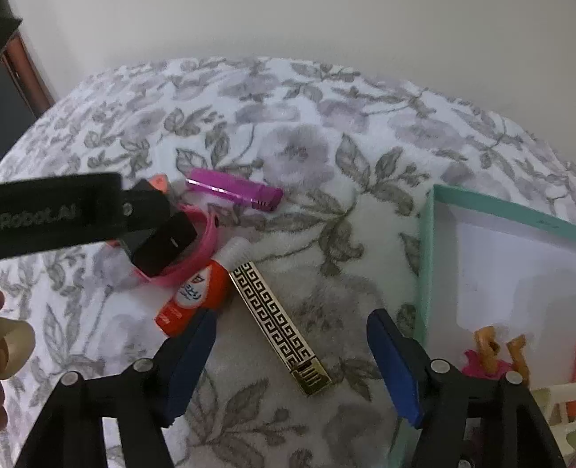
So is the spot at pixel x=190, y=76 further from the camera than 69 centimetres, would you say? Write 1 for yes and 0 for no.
0
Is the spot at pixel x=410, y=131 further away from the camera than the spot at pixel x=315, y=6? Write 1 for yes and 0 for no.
0
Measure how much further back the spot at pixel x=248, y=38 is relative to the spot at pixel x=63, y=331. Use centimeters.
19.5 centimetres
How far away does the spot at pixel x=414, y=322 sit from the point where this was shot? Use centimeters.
14.1 centimetres
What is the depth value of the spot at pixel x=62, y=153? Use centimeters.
29.1 centimetres
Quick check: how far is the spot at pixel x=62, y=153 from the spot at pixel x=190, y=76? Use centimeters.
22.7 centimetres
